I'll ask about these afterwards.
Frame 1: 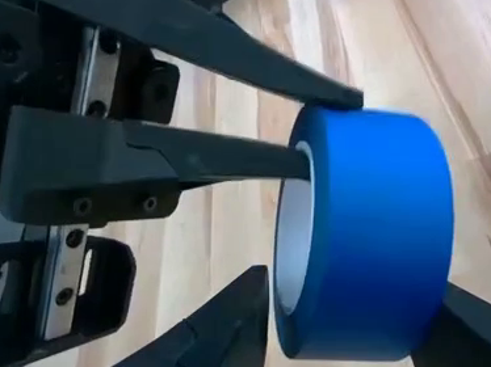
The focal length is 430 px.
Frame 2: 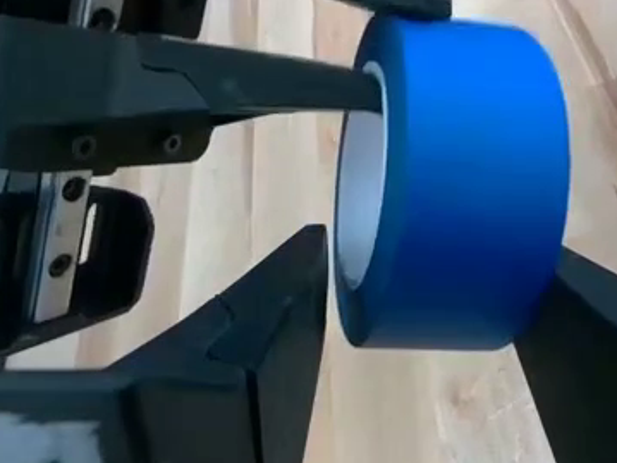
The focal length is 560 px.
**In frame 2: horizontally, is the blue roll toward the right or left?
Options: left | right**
right

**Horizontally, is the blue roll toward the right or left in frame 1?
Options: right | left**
right

